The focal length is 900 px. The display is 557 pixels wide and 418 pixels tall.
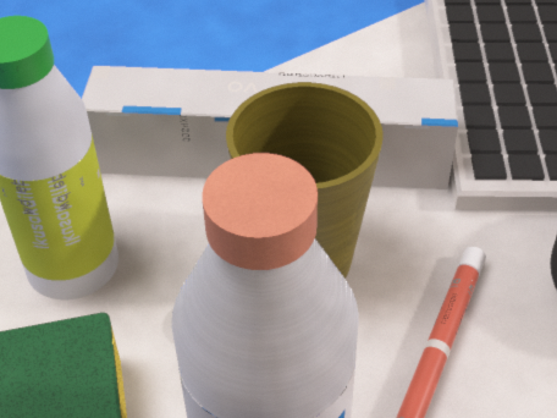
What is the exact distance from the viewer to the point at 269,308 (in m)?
0.243

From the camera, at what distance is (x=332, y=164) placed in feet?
1.397

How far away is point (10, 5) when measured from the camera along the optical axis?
0.595 meters

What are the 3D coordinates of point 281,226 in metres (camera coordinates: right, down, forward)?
(0.001, 0.004, 0.226)

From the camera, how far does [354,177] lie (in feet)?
1.195

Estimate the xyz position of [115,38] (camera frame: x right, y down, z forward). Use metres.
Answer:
(-0.104, -0.109, 0.569)

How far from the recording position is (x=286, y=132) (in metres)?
0.418

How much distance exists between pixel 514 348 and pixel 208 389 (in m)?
0.195

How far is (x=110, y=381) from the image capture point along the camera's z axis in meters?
0.358

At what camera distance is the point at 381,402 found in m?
0.392

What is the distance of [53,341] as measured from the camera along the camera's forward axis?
0.372 meters

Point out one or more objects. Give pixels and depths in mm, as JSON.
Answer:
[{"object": "pen", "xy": [431, 362], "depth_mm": 392}, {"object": "bottle", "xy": [42, 160], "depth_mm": 364}]
